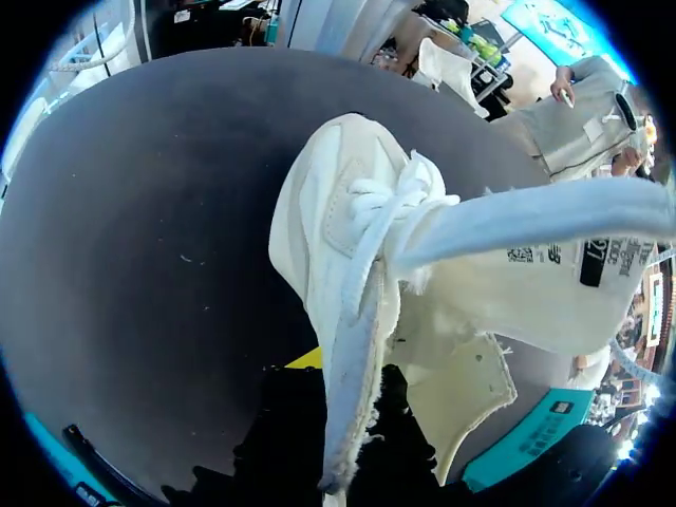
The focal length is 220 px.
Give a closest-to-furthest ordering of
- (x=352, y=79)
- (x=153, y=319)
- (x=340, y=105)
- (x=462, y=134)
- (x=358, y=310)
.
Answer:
(x=358, y=310) → (x=153, y=319) → (x=340, y=105) → (x=352, y=79) → (x=462, y=134)

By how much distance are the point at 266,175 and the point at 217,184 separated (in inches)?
1.77

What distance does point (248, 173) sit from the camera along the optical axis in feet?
0.578

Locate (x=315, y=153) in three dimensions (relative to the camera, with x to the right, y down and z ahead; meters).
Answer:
(-0.011, -0.057, 0.111)

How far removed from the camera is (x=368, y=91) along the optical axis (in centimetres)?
24.7

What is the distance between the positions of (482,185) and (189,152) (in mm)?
379

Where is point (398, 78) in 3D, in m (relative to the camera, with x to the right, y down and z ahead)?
(0.108, -0.311, 0.282)

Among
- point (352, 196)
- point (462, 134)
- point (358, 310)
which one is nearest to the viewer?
point (358, 310)

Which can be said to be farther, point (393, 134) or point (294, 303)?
point (393, 134)

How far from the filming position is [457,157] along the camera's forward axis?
0.269 meters

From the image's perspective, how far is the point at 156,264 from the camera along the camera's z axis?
138 millimetres

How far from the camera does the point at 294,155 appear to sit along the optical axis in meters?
0.193

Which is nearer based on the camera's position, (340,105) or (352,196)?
(352,196)

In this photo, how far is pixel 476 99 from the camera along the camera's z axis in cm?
127.9

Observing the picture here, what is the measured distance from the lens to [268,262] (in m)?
0.167

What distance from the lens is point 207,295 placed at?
148mm

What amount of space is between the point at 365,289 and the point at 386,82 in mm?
356

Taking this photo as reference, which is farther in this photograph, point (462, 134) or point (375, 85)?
point (462, 134)

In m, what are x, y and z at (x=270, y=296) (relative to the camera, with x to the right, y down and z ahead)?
(-0.049, 0.028, 0.162)

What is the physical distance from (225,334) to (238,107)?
228 millimetres

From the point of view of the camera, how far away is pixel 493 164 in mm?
307

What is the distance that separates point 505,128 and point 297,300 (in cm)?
99.5

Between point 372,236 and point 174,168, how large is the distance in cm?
19.8
